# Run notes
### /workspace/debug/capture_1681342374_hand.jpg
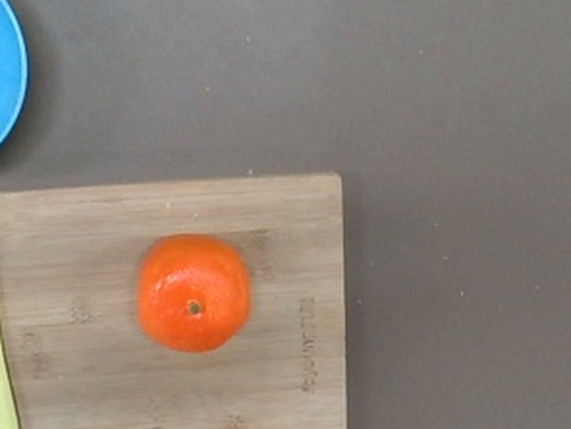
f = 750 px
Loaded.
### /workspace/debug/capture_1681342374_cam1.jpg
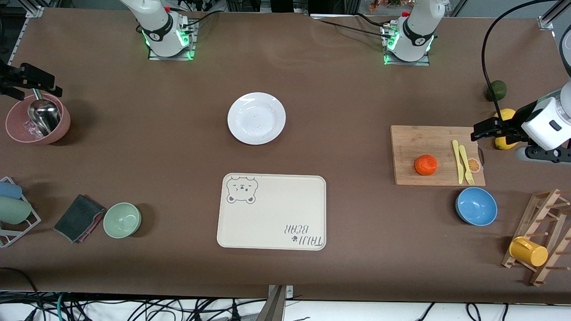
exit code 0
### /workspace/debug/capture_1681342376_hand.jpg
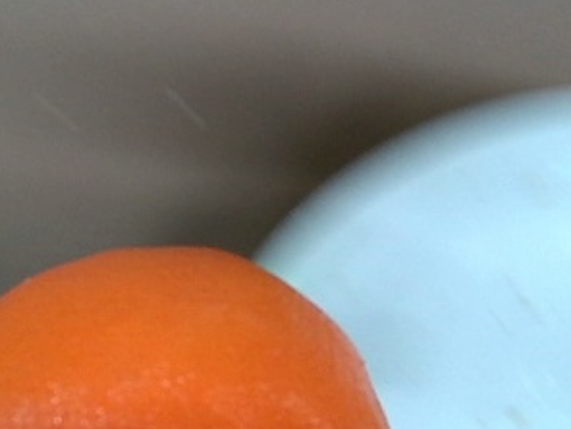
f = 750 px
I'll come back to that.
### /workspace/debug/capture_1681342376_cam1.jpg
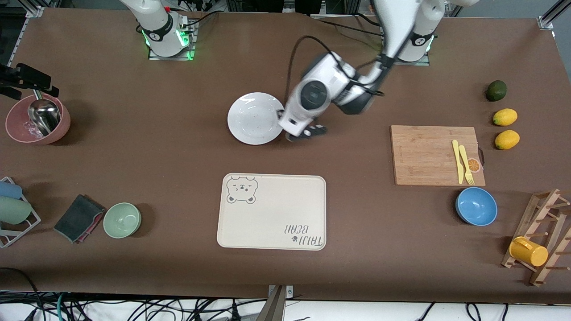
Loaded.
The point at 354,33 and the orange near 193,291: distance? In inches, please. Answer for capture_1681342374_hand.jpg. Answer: 8 inches
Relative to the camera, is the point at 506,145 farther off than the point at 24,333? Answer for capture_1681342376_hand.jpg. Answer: yes
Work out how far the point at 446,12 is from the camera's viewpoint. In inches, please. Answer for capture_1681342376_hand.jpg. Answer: 9 inches
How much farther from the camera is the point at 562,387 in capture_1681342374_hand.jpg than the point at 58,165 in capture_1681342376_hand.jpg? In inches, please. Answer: 13 inches
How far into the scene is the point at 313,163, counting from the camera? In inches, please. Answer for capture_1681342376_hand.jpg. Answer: 10 inches
